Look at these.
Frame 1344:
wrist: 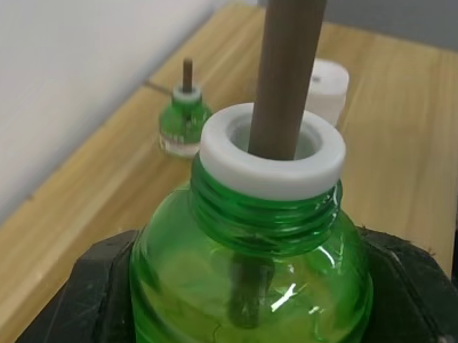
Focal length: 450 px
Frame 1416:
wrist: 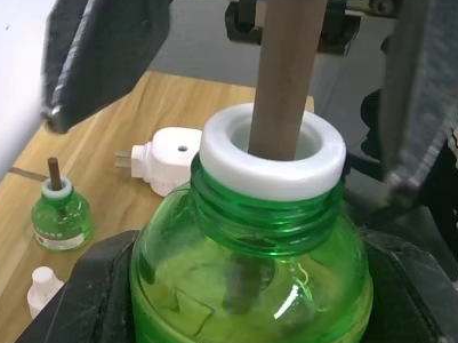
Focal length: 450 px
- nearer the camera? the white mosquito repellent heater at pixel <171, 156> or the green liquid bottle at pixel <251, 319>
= green liquid bottle
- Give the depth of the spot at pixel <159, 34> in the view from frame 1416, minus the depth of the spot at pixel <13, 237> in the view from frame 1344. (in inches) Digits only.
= -7.4
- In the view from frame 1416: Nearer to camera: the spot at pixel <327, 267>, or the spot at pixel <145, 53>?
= spot at pixel <327, 267>
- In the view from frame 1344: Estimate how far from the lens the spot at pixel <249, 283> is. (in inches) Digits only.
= 2.7
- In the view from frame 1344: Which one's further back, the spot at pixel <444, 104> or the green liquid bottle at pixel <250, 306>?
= spot at pixel <444, 104>
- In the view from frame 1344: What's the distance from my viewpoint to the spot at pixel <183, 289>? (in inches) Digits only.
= 2.7
